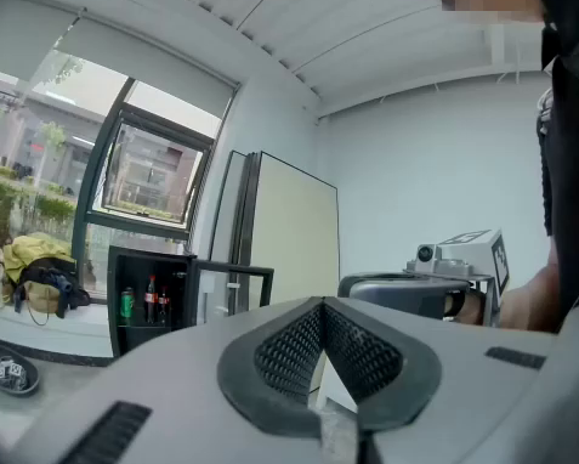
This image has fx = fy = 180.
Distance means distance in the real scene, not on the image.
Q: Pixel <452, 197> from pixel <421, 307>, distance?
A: 1.42 metres
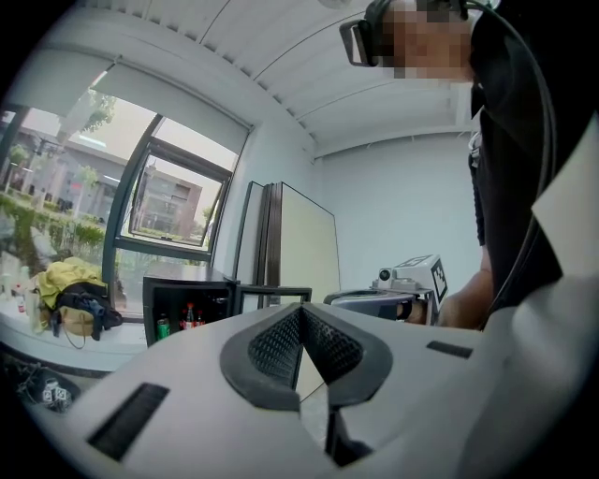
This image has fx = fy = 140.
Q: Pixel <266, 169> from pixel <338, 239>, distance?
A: 1.12 metres
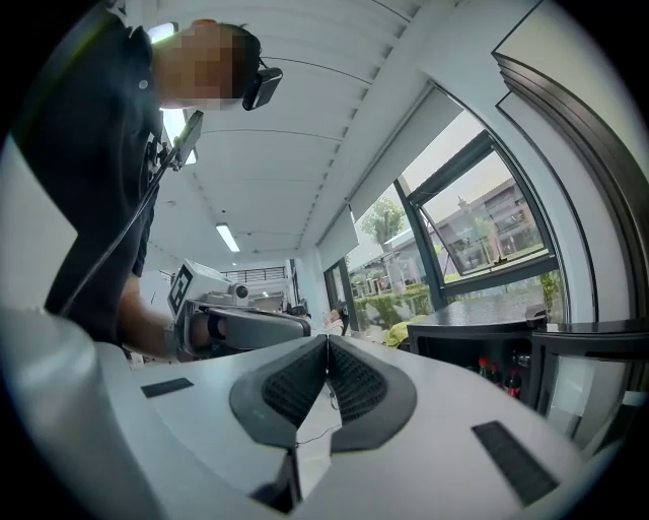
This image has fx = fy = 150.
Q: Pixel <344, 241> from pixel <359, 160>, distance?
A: 1.21 metres
